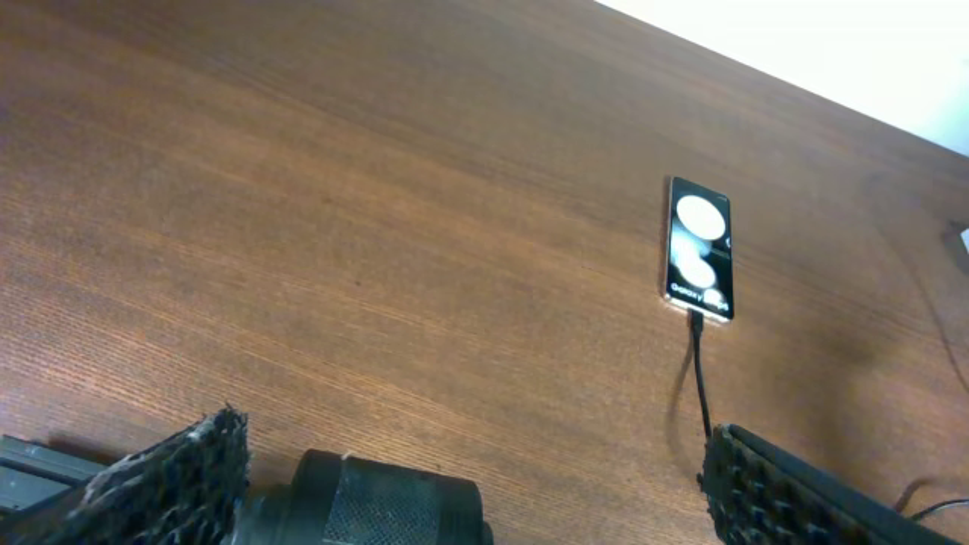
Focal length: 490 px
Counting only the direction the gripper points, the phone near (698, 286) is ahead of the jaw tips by 343 millimetres.
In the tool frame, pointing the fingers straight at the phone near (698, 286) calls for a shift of 203 millimetres right and 145 millimetres down.
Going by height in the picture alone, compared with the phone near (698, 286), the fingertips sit lower.
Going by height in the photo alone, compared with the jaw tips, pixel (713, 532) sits lower.
